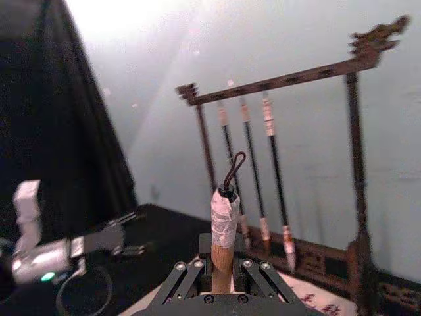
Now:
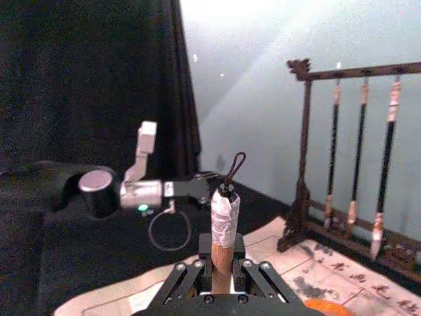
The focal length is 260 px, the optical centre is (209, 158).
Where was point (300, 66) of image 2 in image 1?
[188, 91]
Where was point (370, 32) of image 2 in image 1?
[248, 49]
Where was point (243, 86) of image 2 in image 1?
[155, 114]
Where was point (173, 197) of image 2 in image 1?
[83, 254]
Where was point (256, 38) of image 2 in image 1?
[156, 65]
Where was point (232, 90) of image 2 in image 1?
[147, 119]
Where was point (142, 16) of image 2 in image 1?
[38, 56]
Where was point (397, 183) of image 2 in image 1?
[305, 186]
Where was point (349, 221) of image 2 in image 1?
[264, 238]
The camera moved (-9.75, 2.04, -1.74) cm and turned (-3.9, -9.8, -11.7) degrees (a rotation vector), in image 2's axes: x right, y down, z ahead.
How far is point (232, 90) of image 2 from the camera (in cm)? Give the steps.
Same point in image 1: (147, 119)
Lens distortion: small
Without the rotation = (147, 119) rotated by (3.9, 9.8, 11.7) degrees = (203, 95)
Shift in x = 203 − 232 = -29 px
Pixels from centre = 203 − 209 = -6 px
Depth = (focal length × move right − pixels from centre × move ahead) ÷ shift = (260 × (-9.75) − (-6) × (-1.74)) ÷ (-29) = (-2535 − 10.44) ÷ (-29) = -2545.44 ÷ (-29) = 87.8 cm
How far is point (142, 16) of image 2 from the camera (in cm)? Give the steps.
Same point in image 1: (38, 56)
Lens distortion: small
Without the rotation = (38, 56) rotated by (3.9, 9.8, 11.7) degrees = (115, 18)
Shift in x = 115 − 142 = -27 px
Pixels from centre = 115 − 209 = -94 px
Depth = (focal length × move right − pixels from centre × move ahead) ÷ shift = (260 × (-9.75) − (-94) × (-1.74)) ÷ (-27) = (-2535 − 163.56) ÷ (-27) = -2698.56 ÷ (-27) = 99.9 cm
